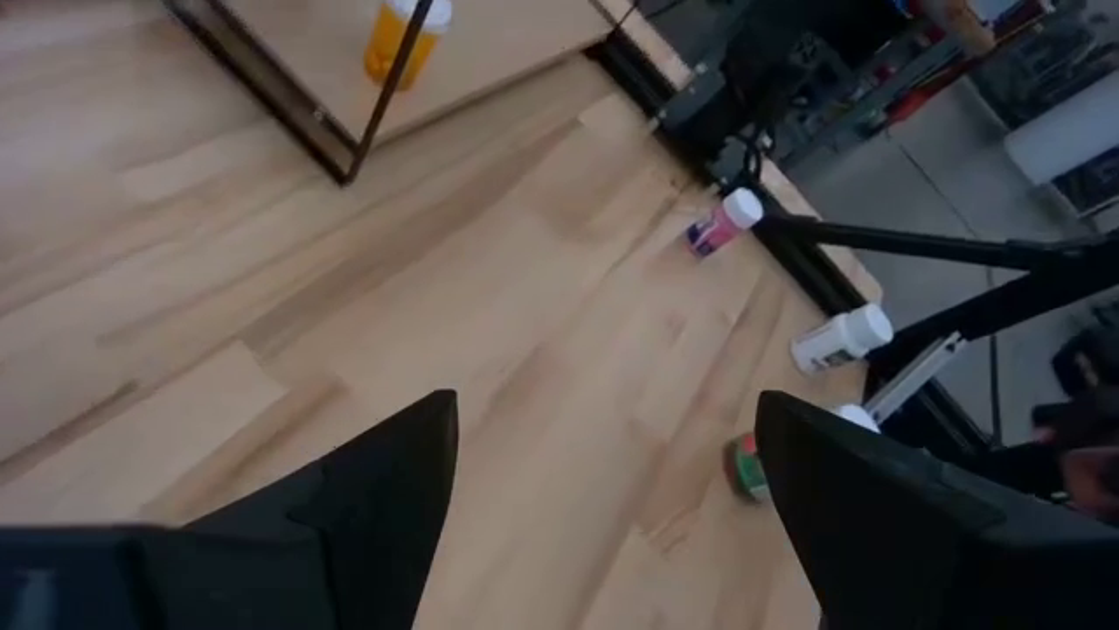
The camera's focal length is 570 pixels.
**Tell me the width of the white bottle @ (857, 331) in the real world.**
1.8 in

